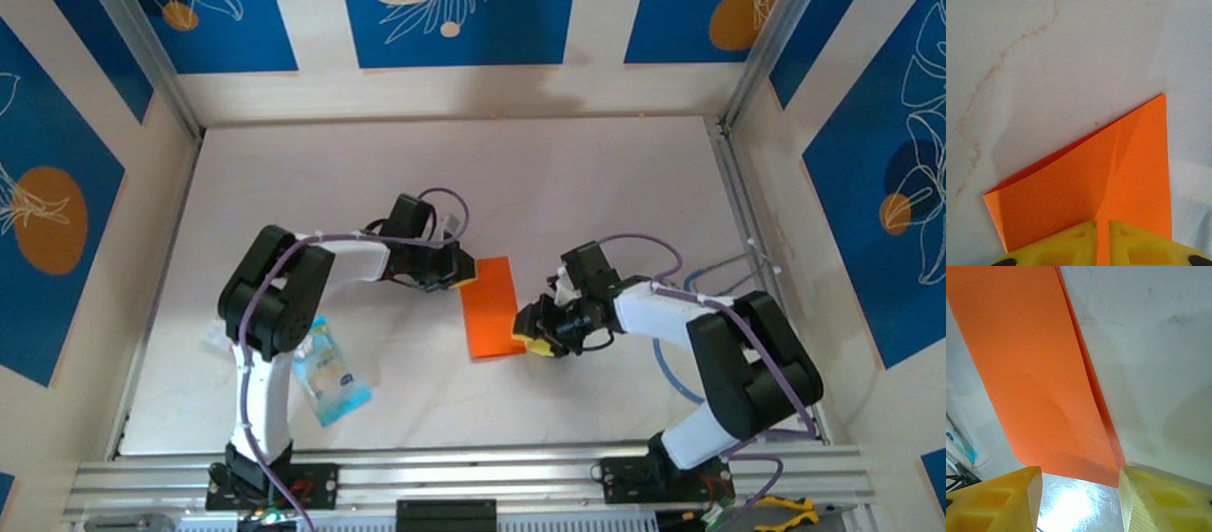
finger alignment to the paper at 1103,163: right by 1 millimeter / up by 23 millimeters
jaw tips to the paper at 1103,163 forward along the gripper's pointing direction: 14 millimeters
